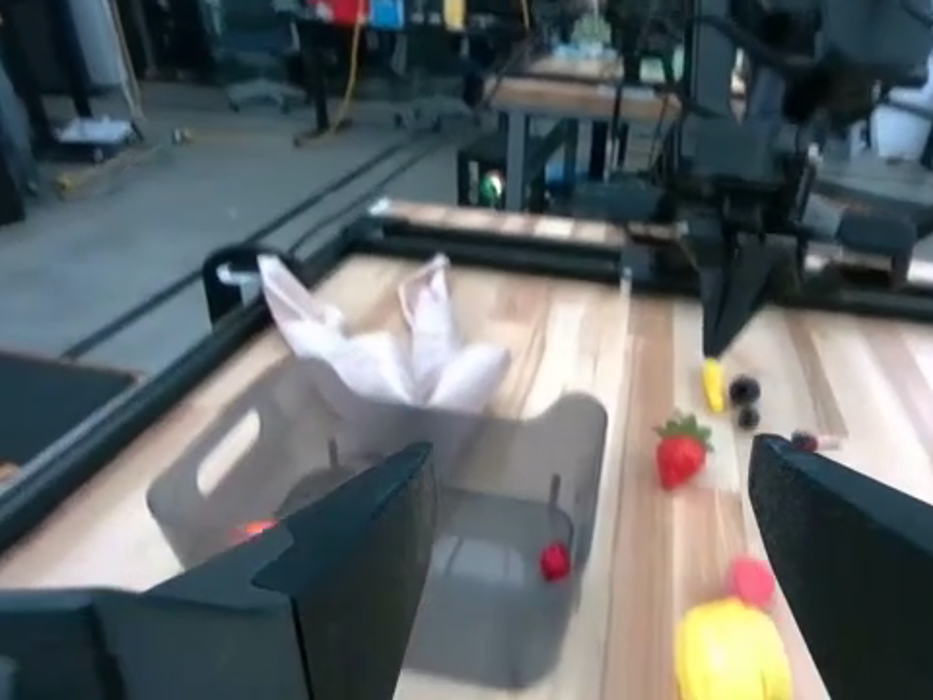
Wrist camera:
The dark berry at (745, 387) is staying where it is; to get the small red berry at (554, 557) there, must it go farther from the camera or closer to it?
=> farther
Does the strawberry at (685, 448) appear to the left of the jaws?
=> No.
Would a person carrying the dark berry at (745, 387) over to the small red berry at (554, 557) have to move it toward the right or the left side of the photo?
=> left
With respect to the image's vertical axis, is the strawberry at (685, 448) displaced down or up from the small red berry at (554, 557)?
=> up
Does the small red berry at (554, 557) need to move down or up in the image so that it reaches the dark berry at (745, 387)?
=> up
